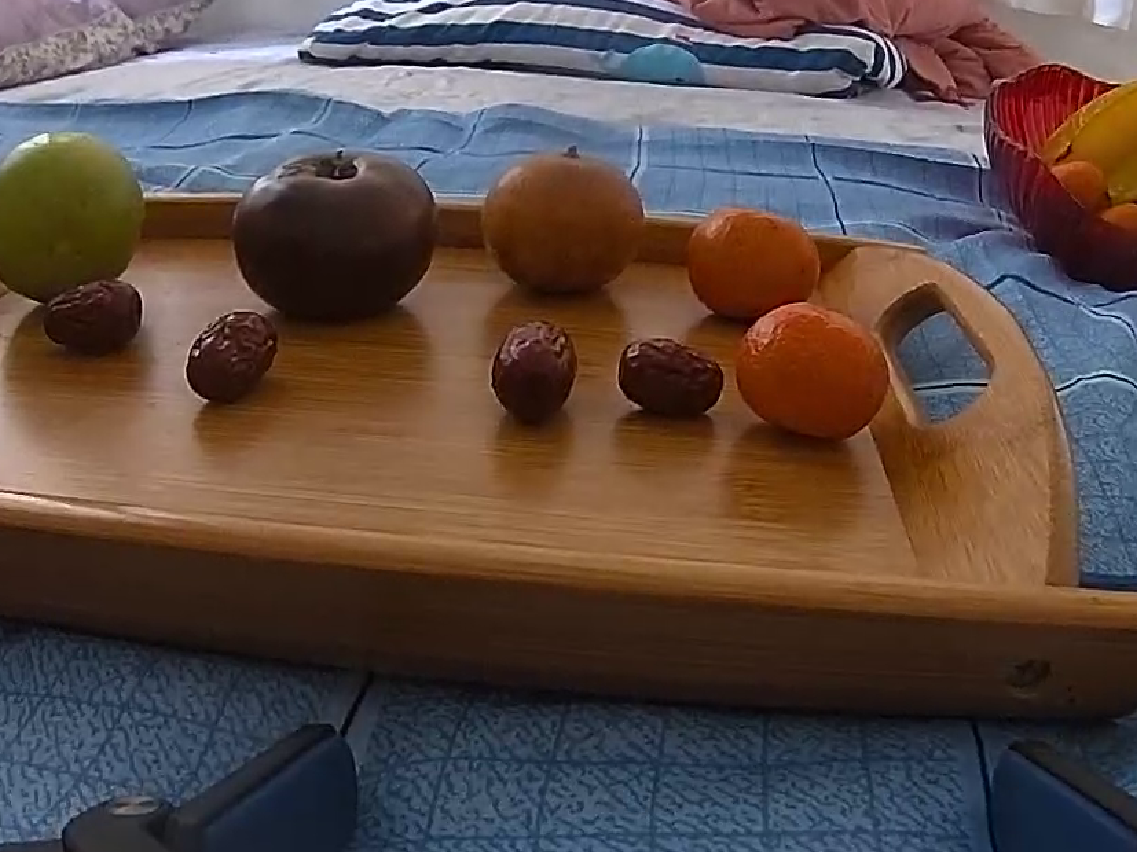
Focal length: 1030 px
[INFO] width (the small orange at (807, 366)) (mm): 37
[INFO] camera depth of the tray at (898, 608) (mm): 161
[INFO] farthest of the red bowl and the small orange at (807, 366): red bowl
